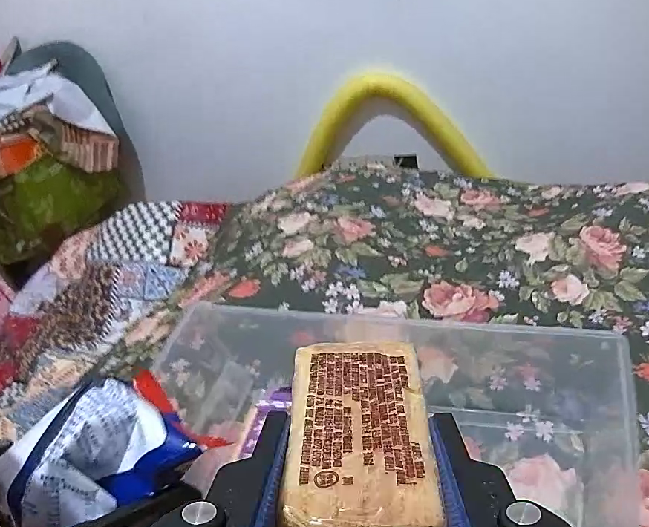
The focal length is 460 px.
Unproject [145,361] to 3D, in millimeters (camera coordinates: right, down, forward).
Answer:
(-153, 80, 362)

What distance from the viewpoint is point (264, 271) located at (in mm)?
426

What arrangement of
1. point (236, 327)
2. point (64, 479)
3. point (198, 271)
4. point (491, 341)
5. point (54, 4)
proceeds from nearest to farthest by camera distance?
point (64, 479) → point (491, 341) → point (236, 327) → point (198, 271) → point (54, 4)

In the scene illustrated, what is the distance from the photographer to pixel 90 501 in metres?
0.116

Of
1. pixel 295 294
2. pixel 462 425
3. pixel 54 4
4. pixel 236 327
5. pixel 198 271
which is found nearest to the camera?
pixel 462 425

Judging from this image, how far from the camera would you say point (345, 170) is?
0.672 meters

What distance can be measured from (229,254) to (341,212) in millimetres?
134

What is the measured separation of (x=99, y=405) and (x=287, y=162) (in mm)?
1379

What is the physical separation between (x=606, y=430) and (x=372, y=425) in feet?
0.490

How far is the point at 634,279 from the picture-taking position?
34.3cm

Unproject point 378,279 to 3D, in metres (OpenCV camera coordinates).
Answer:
(0.046, 0.014, 0.394)

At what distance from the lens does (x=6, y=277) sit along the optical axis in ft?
4.584

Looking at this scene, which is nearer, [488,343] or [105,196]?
[488,343]

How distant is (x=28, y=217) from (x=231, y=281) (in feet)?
3.875

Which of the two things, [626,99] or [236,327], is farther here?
[626,99]

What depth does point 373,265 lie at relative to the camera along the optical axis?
1.377 ft

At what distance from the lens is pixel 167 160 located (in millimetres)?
1564

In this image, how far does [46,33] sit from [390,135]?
4.391 ft

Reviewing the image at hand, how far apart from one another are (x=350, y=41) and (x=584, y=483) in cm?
123.9

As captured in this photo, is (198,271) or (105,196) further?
(105,196)

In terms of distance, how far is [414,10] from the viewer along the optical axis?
3.569ft

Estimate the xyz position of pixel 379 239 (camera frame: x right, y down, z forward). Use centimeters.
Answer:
(5.6, -2.5, 46.5)

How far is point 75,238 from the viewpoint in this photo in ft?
3.295
